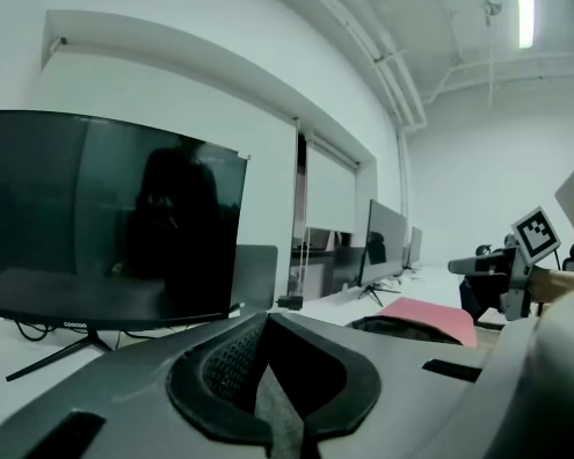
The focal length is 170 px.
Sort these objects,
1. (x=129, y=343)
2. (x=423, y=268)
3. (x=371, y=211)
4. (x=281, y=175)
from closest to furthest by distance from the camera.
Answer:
(x=129, y=343) → (x=371, y=211) → (x=281, y=175) → (x=423, y=268)

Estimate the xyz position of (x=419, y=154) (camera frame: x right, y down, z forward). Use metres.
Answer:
(1.850, -1.010, 2.077)

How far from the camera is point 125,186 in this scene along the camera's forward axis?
20.2 cm

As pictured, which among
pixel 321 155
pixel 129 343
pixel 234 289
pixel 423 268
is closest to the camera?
pixel 129 343

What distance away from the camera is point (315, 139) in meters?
1.114

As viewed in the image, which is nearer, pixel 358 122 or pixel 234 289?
pixel 234 289

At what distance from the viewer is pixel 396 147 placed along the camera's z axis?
2033mm

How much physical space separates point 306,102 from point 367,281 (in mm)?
929

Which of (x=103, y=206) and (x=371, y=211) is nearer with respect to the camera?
(x=103, y=206)

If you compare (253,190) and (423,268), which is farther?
(423,268)

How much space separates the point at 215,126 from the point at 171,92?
9.09 inches

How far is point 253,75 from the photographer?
0.634 m

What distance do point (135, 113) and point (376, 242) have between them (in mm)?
1075

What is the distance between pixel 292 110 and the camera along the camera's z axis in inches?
35.00

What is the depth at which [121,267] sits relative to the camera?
0.209m

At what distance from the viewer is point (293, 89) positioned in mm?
734

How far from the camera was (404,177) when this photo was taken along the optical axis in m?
2.085

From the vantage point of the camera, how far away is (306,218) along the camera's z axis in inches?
41.85

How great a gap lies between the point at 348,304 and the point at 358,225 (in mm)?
887

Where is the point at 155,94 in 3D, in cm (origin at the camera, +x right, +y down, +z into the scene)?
(-47.2, -51.5, 44.6)

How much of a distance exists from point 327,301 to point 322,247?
25.75 inches

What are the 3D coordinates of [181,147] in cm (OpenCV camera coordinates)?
(-18.0, -14.4, 25.4)

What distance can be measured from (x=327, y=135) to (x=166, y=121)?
993 millimetres
